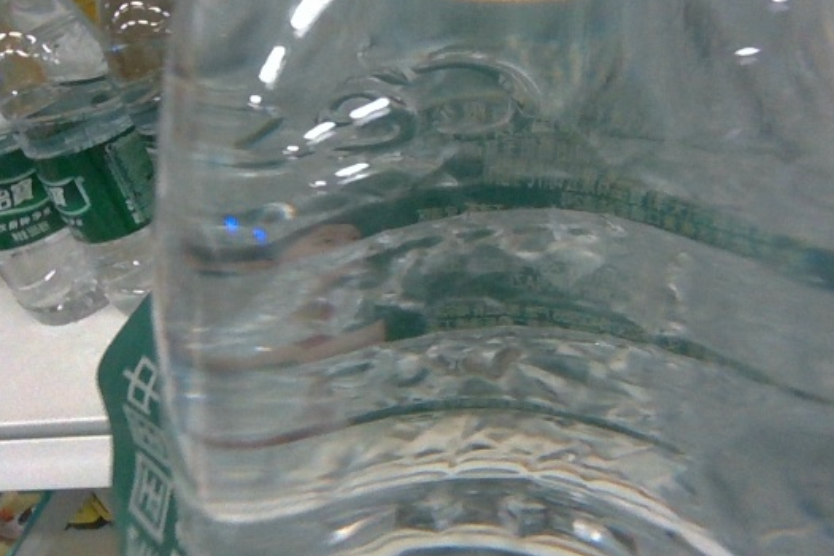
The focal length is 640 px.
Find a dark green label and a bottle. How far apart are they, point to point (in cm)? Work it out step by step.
Dark green label: at (100, 183), depth ≈ 33.9 cm
Bottle: at (45, 62), depth ≈ 31.5 cm
Difference across the image ≈ 6.2 cm
Depth difference = 33.9 − 31.5 = 2.4 cm
Total distance = √(difference across the image² + depth difference²) = √(6.2² + 2.4²) = 6.6 cm
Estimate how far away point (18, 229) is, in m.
0.367
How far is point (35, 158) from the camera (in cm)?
33.2
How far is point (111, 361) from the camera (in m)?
0.122
